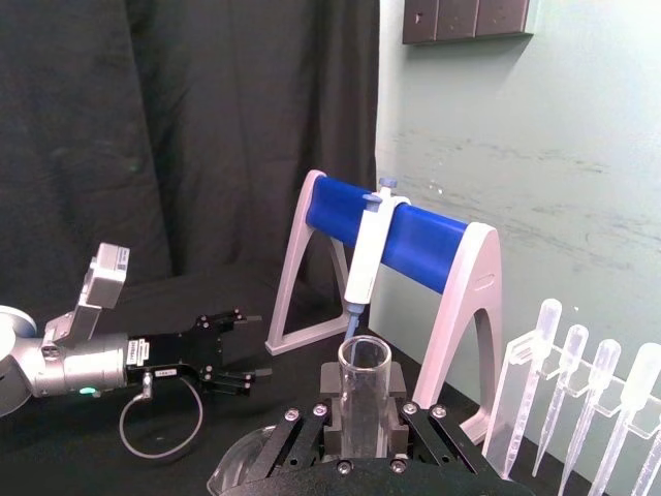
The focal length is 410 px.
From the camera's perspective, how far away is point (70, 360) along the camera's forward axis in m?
0.390

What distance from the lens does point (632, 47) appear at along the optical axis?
0.555m

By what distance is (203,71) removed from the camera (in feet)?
2.462

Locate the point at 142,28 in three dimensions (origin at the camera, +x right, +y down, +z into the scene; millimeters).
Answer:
(-315, -371, 677)

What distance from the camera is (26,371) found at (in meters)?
0.375

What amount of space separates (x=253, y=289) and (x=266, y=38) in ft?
1.603

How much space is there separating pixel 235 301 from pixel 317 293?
0.157 m

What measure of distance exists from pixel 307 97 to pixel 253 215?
27.8 centimetres

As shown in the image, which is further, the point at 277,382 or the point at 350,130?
the point at 350,130

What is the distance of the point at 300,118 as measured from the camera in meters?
0.864

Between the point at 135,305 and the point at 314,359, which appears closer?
the point at 314,359

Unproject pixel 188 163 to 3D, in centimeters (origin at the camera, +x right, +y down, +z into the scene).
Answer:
(-27.8, -16.8, 80.0)

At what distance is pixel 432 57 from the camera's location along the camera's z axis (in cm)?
80.9

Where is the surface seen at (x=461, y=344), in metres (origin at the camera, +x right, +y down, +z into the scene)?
(0.302, 0.220, 0.933)

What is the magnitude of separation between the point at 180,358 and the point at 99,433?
0.515ft

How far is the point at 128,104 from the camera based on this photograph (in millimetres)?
689

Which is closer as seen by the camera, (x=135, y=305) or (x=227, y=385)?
(x=227, y=385)

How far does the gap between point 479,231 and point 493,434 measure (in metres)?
0.190

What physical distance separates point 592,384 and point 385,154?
0.750 m

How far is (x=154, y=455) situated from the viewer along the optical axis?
449 mm

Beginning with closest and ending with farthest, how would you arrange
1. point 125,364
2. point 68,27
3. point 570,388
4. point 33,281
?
1. point 570,388
2. point 125,364
3. point 68,27
4. point 33,281

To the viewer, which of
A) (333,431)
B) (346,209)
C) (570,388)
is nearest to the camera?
(333,431)

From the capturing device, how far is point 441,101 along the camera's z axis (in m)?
0.817
